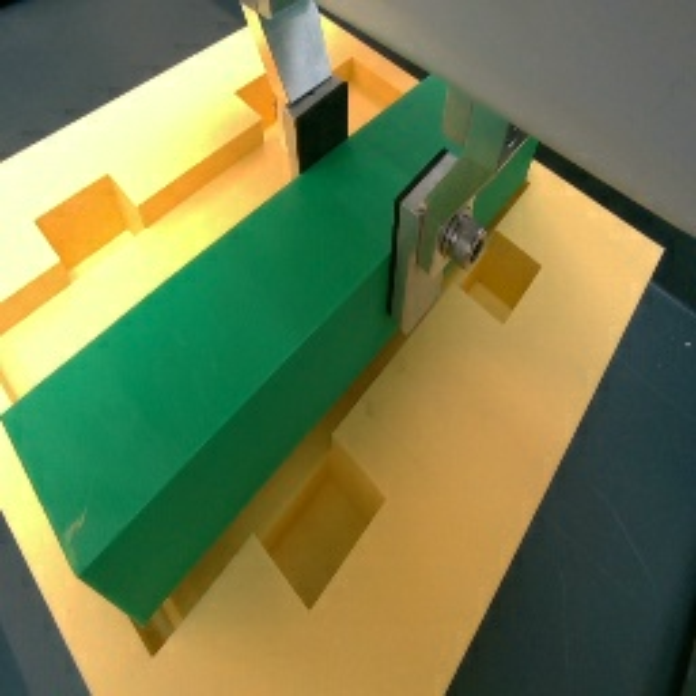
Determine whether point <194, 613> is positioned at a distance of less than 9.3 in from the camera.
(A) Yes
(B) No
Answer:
(A)
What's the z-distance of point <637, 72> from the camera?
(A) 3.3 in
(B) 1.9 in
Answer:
(B)
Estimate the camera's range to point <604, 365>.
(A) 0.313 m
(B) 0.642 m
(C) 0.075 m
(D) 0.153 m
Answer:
(D)
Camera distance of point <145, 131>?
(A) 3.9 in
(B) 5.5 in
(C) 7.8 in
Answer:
(C)
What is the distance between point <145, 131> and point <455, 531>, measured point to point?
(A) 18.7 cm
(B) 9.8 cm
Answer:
(A)
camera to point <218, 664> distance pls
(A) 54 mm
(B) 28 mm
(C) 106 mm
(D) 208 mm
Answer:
(C)
